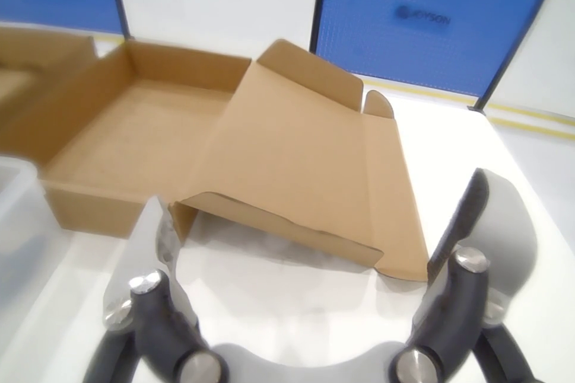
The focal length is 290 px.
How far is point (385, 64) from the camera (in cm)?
231.1
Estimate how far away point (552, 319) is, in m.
0.294
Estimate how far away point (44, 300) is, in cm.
23.5
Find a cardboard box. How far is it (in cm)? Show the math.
Location: (272, 143)
Opposite edges: (23, 112), (406, 168)
Size in the image = √((406 − 23)² + (168 − 112)²) = 387 px
Physical size ≈ 48.9 cm
Distance from the camera = focal length × physical size ÷ size in the image = 290 × 48.9 ÷ 387 = 36.6 cm
